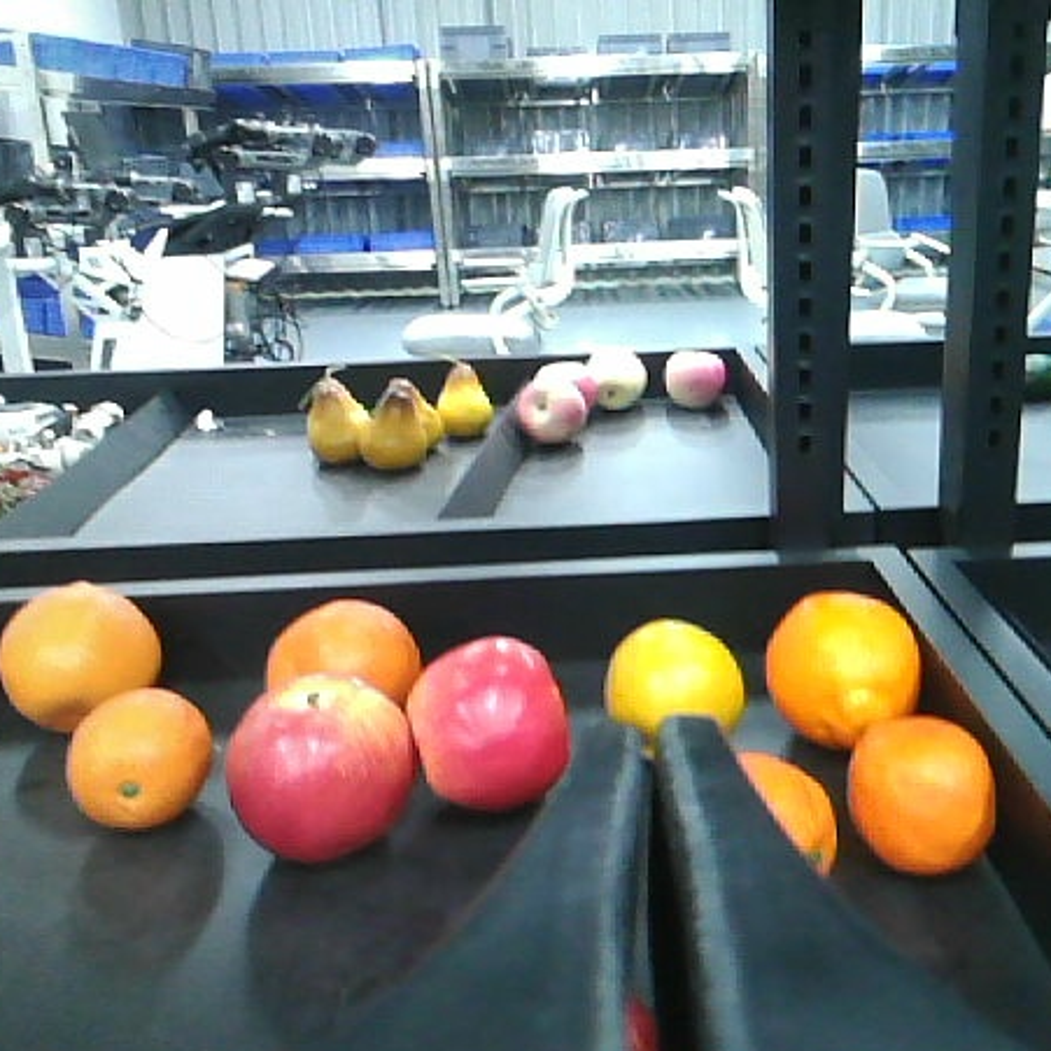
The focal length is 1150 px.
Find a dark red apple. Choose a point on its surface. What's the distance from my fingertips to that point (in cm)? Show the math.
Where the fingertips would meet: at (649, 799), depth ≈ 12.0 cm
Dark red apple: at (318, 767), depth ≈ 57.7 cm
Ahead = object depth - fingertip depth = 57.7 - 12.0 = 45.7 cm
Right of the fingertips ≈ -16.4 cm
Down from the fingertips ≈ 9.8 cm
Distance = sqrt(ahead^2 + right^2 + down^2) = sqrt(45.7^2 + (-16.4)^2 + 9.8^2) = 49.5 cm
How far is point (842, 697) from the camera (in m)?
0.666
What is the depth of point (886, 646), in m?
0.678
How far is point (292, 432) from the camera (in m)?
1.484
